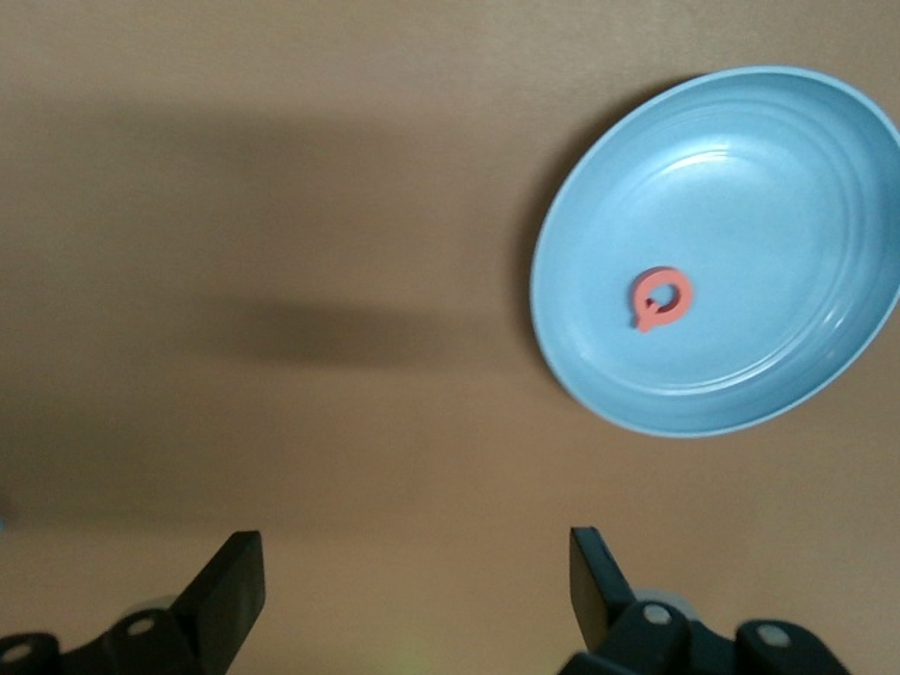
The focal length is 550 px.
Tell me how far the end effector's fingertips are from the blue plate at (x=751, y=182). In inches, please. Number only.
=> 9.7
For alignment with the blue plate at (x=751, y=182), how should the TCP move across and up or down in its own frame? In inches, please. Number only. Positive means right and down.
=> (6.6, -5.0)
